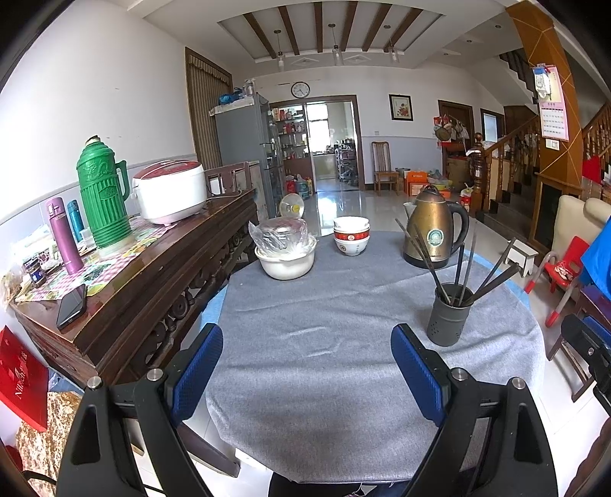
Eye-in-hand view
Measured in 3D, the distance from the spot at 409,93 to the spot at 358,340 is 5.19 m.
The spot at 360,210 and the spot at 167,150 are 2.68 m apart.
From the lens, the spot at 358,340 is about 0.43 m away.
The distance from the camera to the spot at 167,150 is 1.73 m.
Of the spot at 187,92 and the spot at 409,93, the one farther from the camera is the spot at 409,93.
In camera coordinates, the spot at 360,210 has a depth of 3.37 m.
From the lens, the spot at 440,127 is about 3.77 m away.
